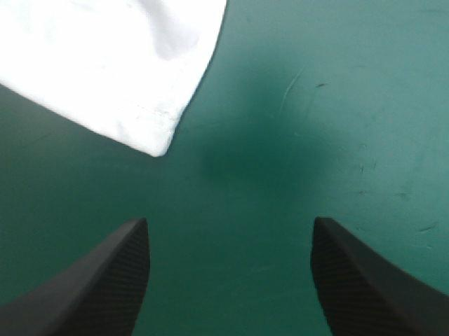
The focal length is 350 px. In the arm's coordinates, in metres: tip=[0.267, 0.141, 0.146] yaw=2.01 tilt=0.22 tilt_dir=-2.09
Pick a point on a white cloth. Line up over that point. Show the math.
White cloth: pixel (117, 66)
Spot straight below the gripper: (242, 189)
Error right in the picture ≈ -0.066 m
Error up in the picture ≈ 0.063 m
Picture right, in the arm's axes = (cos(yaw), sin(yaw)) = (cos(2.01), sin(2.01)) = (-0.425, 0.905)
Picture up, in the arm's axes = (-sin(yaw), cos(yaw)) = (-0.905, -0.425)
Move = error right × picture right + error up × picture up = -0.066 × (-0.425, 0.905) + 0.063 × (-0.905, -0.425) = (-0.029, -0.087) m
Goal = tip + move = (0.267, 0.141) + (-0.029, -0.087) = (0.238, 0.054) m
Distance to move = √((-0.029)² + (-0.087)²) = 0.092 m
Lined up to begin with (within 0.02 m)? 0.092 ≥ 0.02, so no
